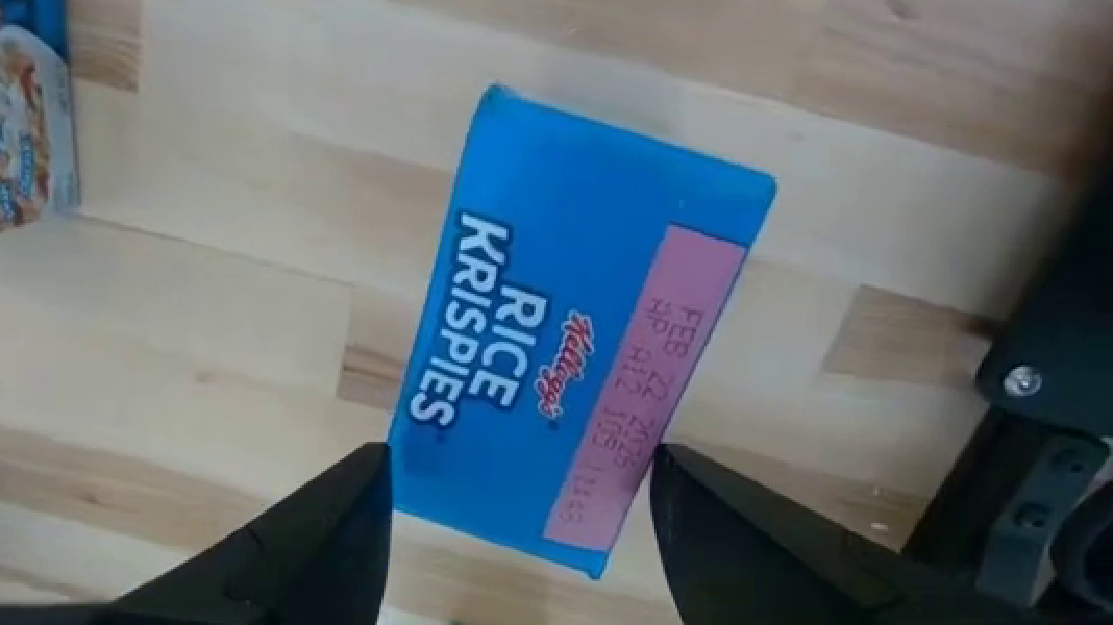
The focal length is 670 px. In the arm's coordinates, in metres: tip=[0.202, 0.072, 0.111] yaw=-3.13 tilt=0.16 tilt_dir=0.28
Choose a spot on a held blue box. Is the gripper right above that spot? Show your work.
Held blue box: pixel (580, 376)
Where the gripper would land: (528, 472)
Offset right in the image ≈ 0.007 m
Offset up in the image ≈ 0.017 m
Image right, in the arm's axes = (cos(yaw), sin(yaw)) = (cos(-3.13), sin(-3.13)) = (-1.000, -0.012)
Image up, in the arm's axes = (-sin(yaw), cos(yaw)) = (0.012, -1.000)
Move = offset right × image right + offset up × image up = 0.007 × (-1.000, -0.012) + 0.017 × (0.012, -1.000) = (-0.007, -0.017) m
Goal = tip + move = (0.202, 0.072) + (-0.007, -0.017) = (0.195, 0.055) m
Length of the move = √((-0.007)² + (-0.017)²) = 0.018 m
Lined up (within 0.02 m)? 0.018 < 0.02, so yes
